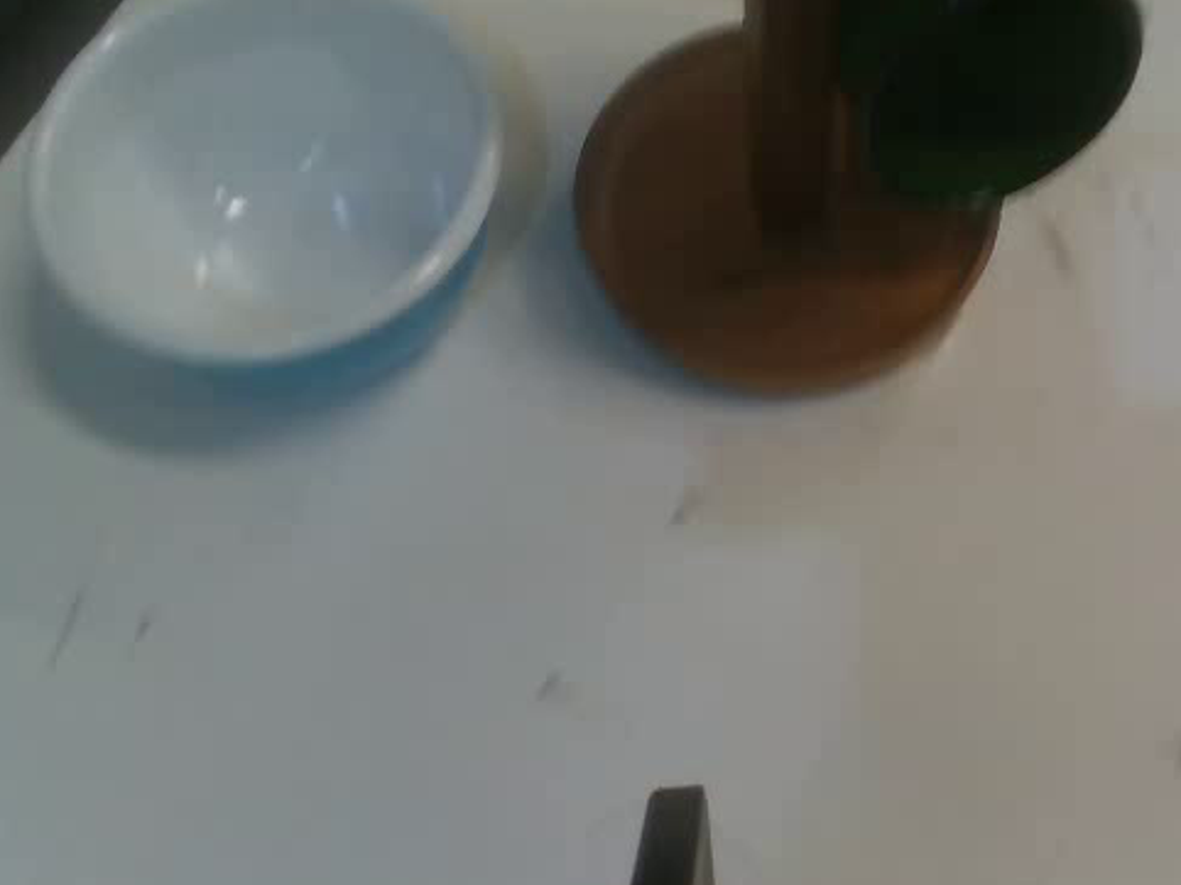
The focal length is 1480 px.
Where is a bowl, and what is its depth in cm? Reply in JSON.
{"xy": [263, 170], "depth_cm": 51.9}
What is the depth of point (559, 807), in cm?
45.7
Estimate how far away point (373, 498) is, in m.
0.493
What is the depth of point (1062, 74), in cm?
39.7
